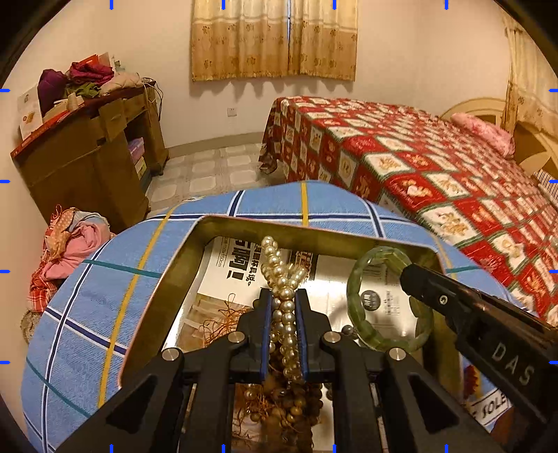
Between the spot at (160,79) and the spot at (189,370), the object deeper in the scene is the spot at (160,79).
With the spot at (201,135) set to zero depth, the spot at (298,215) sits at -1532 mm.
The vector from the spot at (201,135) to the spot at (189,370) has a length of 2115 mm.
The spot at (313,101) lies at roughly 853 mm from the camera.
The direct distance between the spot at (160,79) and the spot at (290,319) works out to 2065 mm.
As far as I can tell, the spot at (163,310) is 128 mm from the camera.
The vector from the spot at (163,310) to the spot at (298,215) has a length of 159 mm.
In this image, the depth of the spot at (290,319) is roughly 112 mm.
